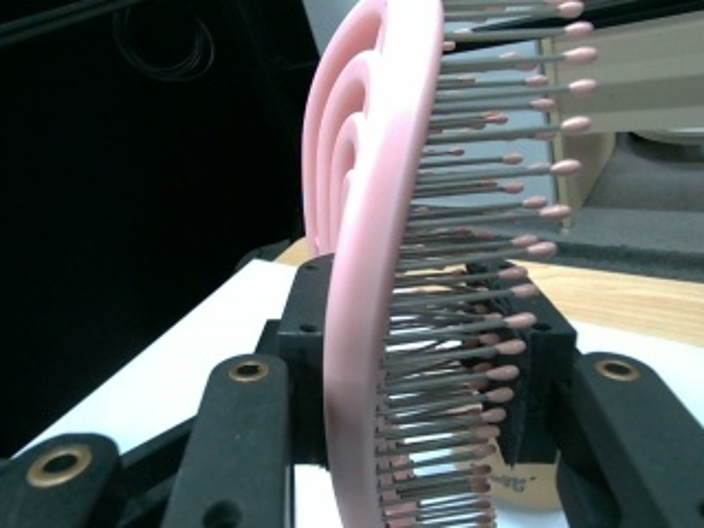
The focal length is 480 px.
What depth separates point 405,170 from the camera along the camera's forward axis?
6.2cm

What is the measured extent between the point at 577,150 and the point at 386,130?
1.62 metres

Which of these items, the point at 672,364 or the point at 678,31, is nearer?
the point at 672,364

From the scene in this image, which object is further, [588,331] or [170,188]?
[170,188]

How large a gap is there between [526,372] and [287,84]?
1.53 metres

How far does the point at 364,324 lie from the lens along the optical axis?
0.214 ft

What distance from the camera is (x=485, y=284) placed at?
8.4cm

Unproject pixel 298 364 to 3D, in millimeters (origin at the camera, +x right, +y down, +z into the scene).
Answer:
(-9, 16, 77)

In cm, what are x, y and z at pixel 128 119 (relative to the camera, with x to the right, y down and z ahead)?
(-60.5, -39.1, 130.8)

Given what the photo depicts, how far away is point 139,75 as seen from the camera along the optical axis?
52.02 inches

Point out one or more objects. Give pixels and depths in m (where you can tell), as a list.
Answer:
- brush (372, 273): 0.064 m
- bristles (471, 320)

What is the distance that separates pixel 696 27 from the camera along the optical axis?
3.483ft

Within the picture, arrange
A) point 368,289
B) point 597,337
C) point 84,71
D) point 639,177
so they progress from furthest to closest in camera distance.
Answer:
point 639,177
point 84,71
point 597,337
point 368,289

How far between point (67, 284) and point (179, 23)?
79.5 cm

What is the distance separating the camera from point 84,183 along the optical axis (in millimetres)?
1231

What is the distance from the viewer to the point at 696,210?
1.41m

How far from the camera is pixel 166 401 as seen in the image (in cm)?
47.9

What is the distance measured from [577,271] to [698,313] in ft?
0.36
